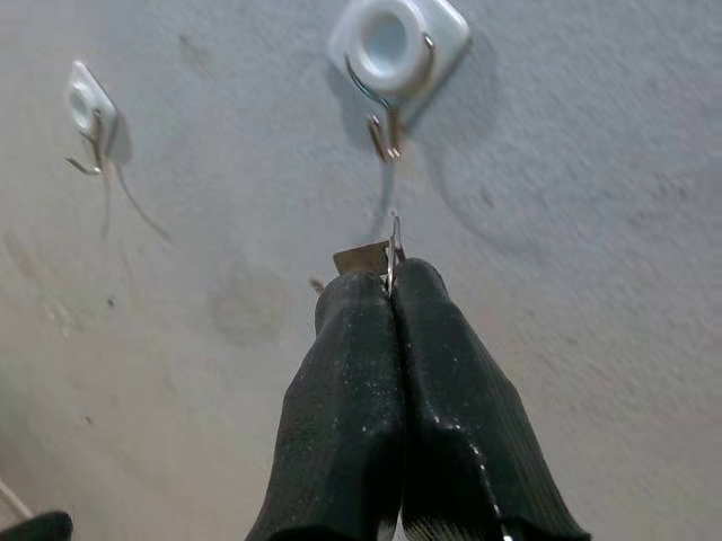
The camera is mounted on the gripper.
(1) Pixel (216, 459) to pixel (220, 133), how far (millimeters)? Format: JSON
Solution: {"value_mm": 258}
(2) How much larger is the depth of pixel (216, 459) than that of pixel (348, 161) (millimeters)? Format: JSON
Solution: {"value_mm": 161}
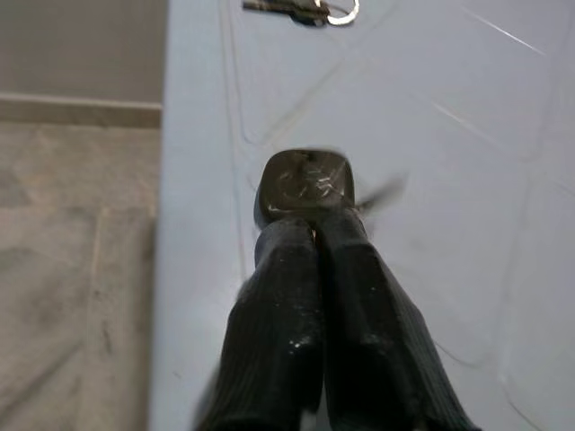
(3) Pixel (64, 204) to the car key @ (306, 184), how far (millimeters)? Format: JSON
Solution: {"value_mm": 949}
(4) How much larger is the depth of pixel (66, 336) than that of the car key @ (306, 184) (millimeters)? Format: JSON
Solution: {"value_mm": 665}
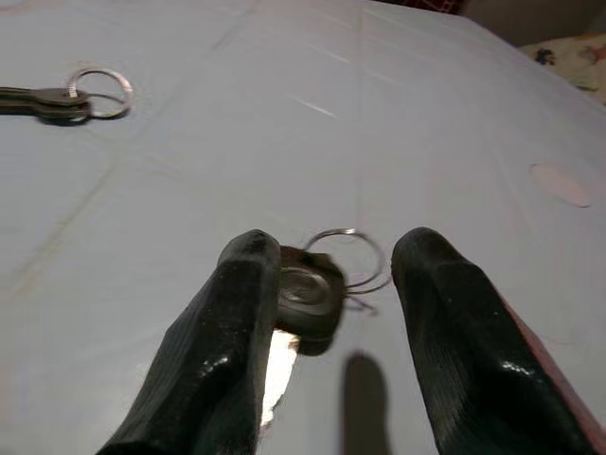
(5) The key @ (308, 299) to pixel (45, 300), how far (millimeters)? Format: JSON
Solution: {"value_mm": 78}
